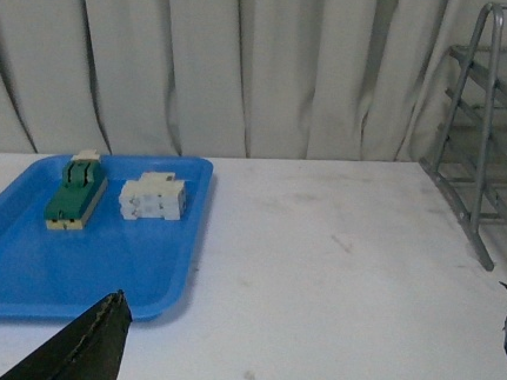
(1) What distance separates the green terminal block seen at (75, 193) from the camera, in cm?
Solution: ~60.0 cm
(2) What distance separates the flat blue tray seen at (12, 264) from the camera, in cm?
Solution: ~52.2 cm
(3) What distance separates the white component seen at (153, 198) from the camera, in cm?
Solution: ~58.2 cm
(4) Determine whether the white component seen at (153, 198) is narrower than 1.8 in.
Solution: Nope
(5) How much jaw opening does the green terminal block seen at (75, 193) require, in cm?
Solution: ~5.4 cm
